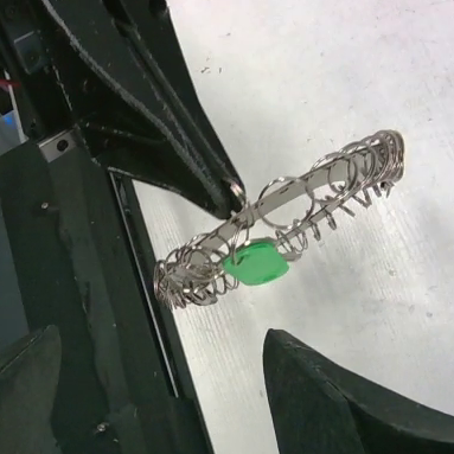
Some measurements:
**Question:** How broad is the green key at x=259, y=263? Answer in inches.
**Answer:** 0.8 in

**Question:** Could you estimate how far the green key at x=259, y=263 is from the camera? Answer in inches.
**Answer:** 7.1 in

